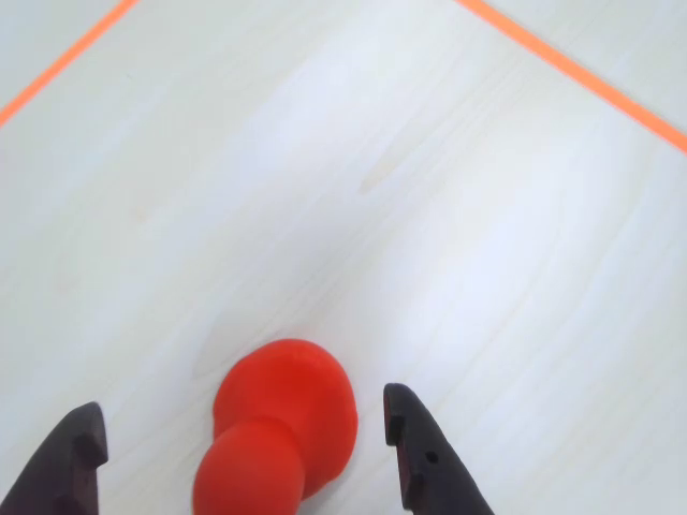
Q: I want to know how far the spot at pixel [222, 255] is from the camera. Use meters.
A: 0.195 m
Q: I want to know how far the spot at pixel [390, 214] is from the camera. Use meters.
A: 0.196 m
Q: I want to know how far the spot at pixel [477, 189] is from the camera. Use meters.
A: 0.195 m
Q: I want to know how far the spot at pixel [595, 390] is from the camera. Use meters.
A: 0.158 m
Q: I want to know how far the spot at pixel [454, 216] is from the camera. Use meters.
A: 0.192 m
